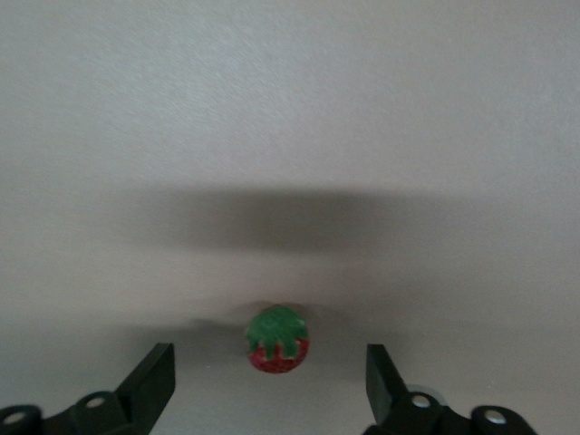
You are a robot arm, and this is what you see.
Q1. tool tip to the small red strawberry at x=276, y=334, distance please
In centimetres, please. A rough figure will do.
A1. 1 centimetre

